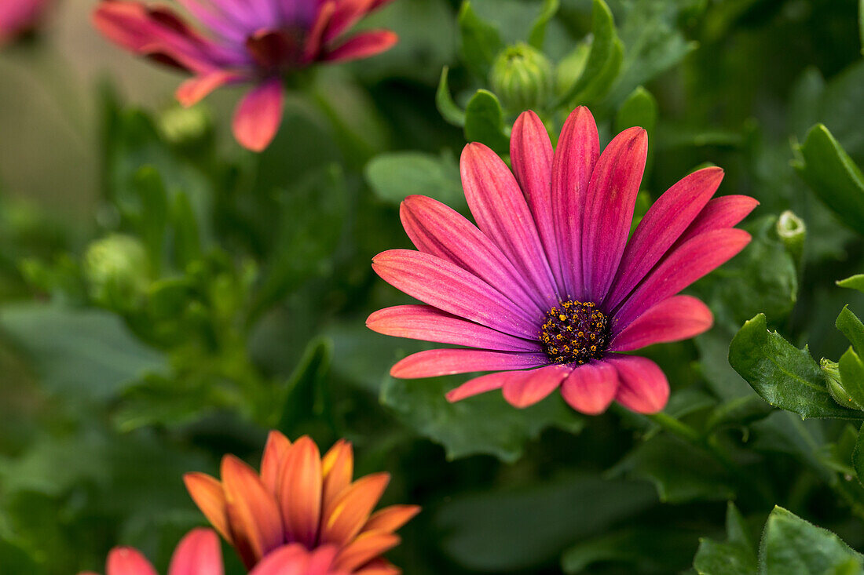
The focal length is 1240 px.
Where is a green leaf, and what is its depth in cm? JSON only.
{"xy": [536, 520], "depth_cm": 24.7}
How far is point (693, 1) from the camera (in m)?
0.231
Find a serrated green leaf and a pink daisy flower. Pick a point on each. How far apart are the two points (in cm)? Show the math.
Serrated green leaf: pixel (474, 417), depth ~ 22.6 cm
Pink daisy flower: pixel (558, 269), depth ~ 20.9 cm
Offset in the image plane ~ 3.0 cm
Depth offset = 22.6 - 20.9 = 1.7 cm
Total distance = sqrt(offset in the image plane**2 + depth offset**2) = sqrt(3.0**2 + 1.7**2) = 3.4 cm
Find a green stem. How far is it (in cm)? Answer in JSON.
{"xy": [711, 452], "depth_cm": 20.8}
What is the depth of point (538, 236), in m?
0.203
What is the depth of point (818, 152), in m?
0.200
